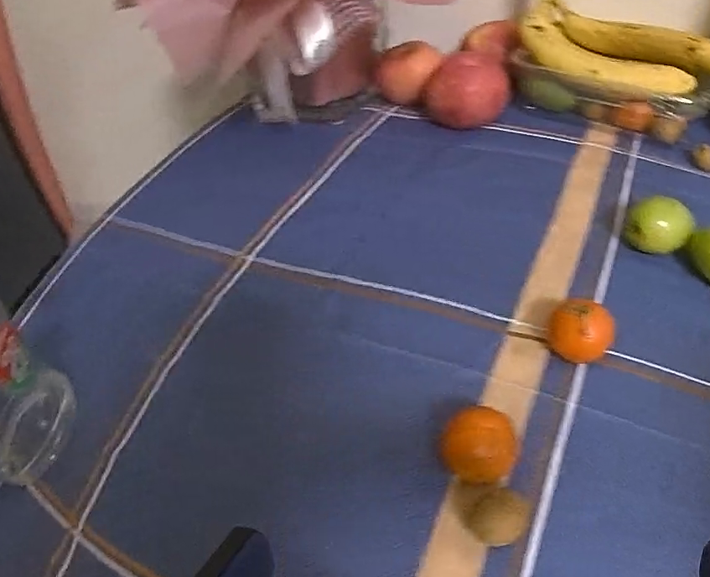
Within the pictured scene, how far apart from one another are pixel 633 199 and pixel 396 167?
0.19m

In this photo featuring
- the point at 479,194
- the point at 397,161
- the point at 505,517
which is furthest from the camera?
the point at 397,161

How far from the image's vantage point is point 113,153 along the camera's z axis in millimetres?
1050

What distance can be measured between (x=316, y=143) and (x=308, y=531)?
1.171ft

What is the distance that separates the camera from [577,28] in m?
0.43

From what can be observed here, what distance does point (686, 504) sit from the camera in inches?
7.45

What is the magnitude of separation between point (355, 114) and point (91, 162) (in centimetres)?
89.2

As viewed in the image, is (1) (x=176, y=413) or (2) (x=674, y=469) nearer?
(2) (x=674, y=469)

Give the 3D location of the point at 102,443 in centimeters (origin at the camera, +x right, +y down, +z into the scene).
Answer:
(-16.1, 8.5, 28.3)

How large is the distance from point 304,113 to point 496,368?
359mm

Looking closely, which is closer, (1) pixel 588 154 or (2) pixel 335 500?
(2) pixel 335 500

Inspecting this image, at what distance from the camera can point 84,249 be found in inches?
17.36

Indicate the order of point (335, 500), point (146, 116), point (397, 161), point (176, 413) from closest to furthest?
point (335, 500)
point (176, 413)
point (397, 161)
point (146, 116)

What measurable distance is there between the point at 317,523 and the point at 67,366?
0.764 ft

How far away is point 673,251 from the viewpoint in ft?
1.00

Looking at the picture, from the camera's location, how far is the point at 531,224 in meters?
0.34

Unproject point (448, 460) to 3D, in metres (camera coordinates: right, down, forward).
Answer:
(0.040, 0.076, 0.216)

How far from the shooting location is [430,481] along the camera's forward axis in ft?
0.75

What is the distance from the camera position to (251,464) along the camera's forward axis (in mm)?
254

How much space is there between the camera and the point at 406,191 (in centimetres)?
39.6

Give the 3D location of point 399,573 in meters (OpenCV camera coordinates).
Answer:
(0.015, 0.123, 0.200)

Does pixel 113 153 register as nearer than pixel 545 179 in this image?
No

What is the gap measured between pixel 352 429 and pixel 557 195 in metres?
0.23
